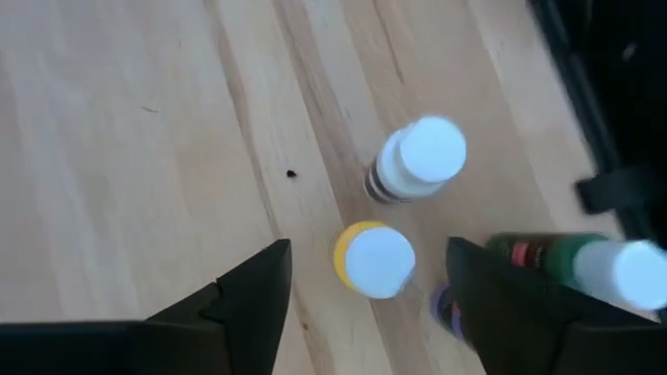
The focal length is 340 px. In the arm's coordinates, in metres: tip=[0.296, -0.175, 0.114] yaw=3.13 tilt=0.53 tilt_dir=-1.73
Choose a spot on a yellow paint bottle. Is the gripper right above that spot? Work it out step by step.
Yellow paint bottle: pixel (372, 258)
Where the gripper would land: (359, 250)
Offset right in the image: about 0.005 m
Offset up in the image: about -0.003 m
Image right, in the arm's axes = (cos(yaw), sin(yaw)) = (cos(3.13), sin(3.13)) = (-1.000, 0.012)
Image up, in the arm's axes = (-sin(yaw), cos(yaw)) = (-0.012, -1.000)
Move = offset right * image right + offset up * image up = 0.005 * (-1.000, 0.012) + (-0.003) * (-0.012, -1.000) = (-0.005, 0.003) m
Goal = tip + move = (0.296, -0.175) + (-0.005, 0.003) = (0.291, -0.172) m
Length of the move = sqrt((-0.005)^2 + 0.003^2) = 0.006 m
Lined up (within 0.02 m)? 0.006 < 0.02, so yes
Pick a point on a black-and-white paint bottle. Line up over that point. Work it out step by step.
Black-and-white paint bottle: pixel (411, 161)
Where the gripper would land: (359, 250)
Offset right in the image: about 0.020 m
Offset up in the image: about 0.033 m
Image right, in the arm's axes = (cos(yaw), sin(yaw)) = (cos(3.13), sin(3.13)) = (-1.000, 0.012)
Image up, in the arm's axes = (-sin(yaw), cos(yaw)) = (-0.012, -1.000)
Move = offset right * image right + offset up * image up = 0.020 * (-1.000, 0.012) + 0.033 * (-0.012, -1.000) = (-0.020, -0.033) m
Goal = tip + move = (0.296, -0.175) + (-0.020, -0.033) = (0.276, -0.208) m
Length of the move = sqrt((-0.020)^2 + (-0.033)^2) = 0.039 m
Lined up before the move (within 0.02 m)? 0.039 >= 0.02, so no
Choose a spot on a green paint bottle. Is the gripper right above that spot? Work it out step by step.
Green paint bottle: pixel (578, 259)
Where the gripper would land: (359, 250)
Offset right in the image: about 0.099 m
Offset up in the image: about -0.005 m
Image right, in the arm's axes = (cos(yaw), sin(yaw)) = (cos(3.13), sin(3.13)) = (-1.000, 0.012)
Image up, in the arm's axes = (-sin(yaw), cos(yaw)) = (-0.012, -1.000)
Move = offset right * image right + offset up * image up = 0.099 * (-1.000, 0.012) + (-0.005) * (-0.012, -1.000) = (-0.099, 0.006) m
Goal = tip + move = (0.296, -0.175) + (-0.099, 0.006) = (0.197, -0.169) m
Length of the move = sqrt((-0.099)^2 + 0.006^2) = 0.099 m
Lined up (within 0.02 m)? 0.099 >= 0.02, so no
